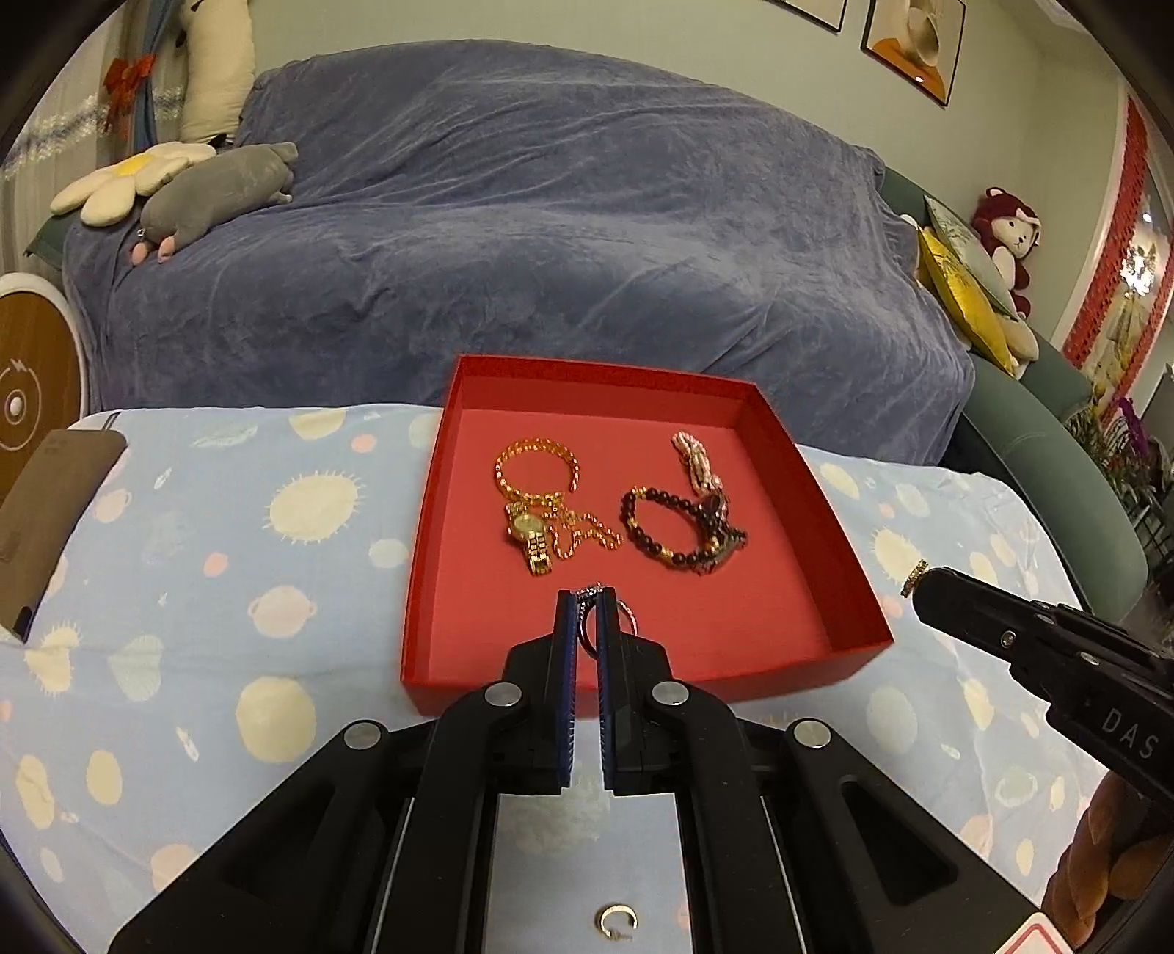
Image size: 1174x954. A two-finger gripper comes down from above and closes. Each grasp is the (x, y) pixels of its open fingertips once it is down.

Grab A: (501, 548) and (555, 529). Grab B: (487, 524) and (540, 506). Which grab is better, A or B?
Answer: A

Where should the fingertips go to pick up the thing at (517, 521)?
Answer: [[492, 543], [562, 536]]

